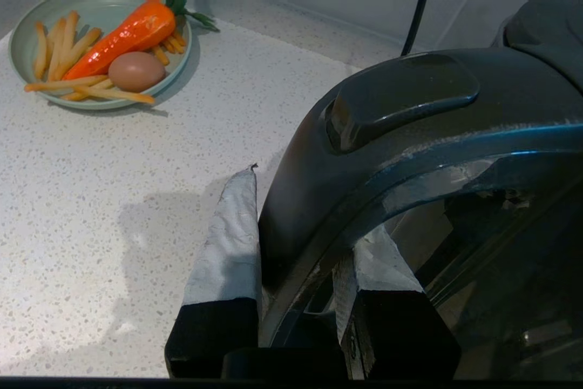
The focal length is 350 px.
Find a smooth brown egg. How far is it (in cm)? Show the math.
Pixel: (136, 72)
Opposite edges: (114, 85), (156, 58)
Size in pixels = √((156 - 114)² + (85 - 58)²) = 50 px
Actual size ≈ 5.4 cm
Distance from the camera = focal length · actual size / size in pixels = 350 · 5.4 / 50 = 37.8 cm
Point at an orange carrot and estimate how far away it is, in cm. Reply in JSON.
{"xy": [123, 35], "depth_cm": 39.1}
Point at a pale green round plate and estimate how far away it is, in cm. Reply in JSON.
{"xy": [23, 53], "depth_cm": 39.7}
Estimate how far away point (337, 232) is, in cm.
9.1
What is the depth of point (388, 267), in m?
0.091
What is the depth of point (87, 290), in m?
0.303
